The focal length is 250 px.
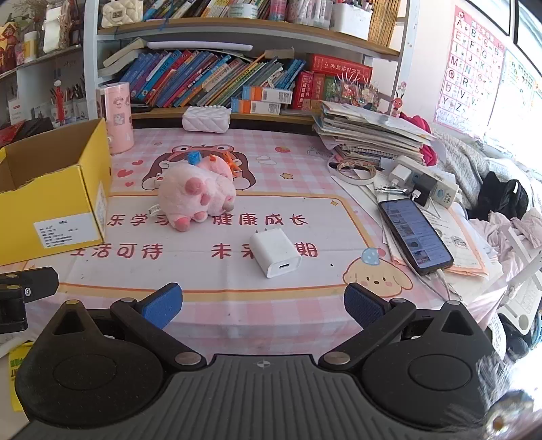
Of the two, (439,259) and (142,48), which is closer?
(439,259)

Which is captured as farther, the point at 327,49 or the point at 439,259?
the point at 327,49

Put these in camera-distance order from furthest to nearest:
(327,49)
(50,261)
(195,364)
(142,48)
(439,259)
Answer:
(327,49), (142,48), (439,259), (50,261), (195,364)

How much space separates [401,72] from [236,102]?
52.3 cm

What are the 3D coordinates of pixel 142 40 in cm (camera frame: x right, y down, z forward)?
(-37.0, -57.1, 56.0)

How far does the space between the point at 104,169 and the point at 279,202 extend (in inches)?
11.93

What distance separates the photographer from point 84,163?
235mm

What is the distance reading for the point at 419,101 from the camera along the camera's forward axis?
92.2 centimetres

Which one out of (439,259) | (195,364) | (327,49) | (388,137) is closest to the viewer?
(195,364)

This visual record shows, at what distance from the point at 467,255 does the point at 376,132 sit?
1.114ft

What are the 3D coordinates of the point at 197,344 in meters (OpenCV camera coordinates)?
(-0.069, 0.128, 0.243)

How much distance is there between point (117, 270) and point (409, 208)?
1.518 feet

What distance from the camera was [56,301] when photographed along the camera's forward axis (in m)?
0.211

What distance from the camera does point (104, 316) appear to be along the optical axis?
0.075 metres

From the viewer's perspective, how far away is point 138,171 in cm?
45.0

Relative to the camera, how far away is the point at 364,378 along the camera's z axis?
0.155ft

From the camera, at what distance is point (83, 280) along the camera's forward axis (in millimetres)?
242

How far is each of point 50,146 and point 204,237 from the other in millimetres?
360

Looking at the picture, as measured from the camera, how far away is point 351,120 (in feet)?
1.698

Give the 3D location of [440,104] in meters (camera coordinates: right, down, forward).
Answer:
(0.887, -0.602, 0.920)

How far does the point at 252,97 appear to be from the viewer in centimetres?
67.2

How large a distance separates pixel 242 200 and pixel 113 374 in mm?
368

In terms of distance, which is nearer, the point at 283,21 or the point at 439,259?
the point at 439,259
